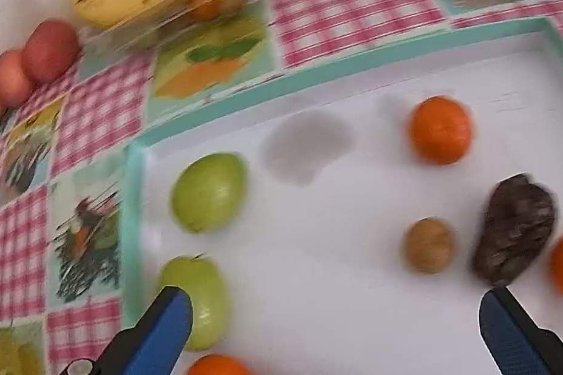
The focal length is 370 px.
Operator: Suppose someone pokes the small brown round fruit at (427, 246) so it slides left in the picture; does it go toward the centre or away from the centre of the frame?
Robot: toward the centre
Operator: To bring the small brown round fruit at (427, 246) horizontally closer to the dark wrinkled fruit at (518, 221), is moving it leftward in the image the wrong way?
Robot: yes
